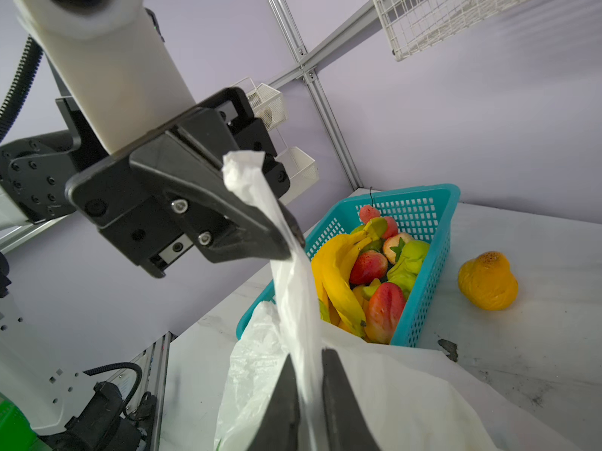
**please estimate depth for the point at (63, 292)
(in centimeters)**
Around 62.8 cm

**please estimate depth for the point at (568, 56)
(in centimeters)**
Around 28.8 cm

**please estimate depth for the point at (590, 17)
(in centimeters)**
Around 25.8 cm

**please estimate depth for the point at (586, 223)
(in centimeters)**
Around 35.0 cm

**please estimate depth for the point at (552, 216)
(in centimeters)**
Around 40.5 cm

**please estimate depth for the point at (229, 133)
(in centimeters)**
Around 11.5 cm

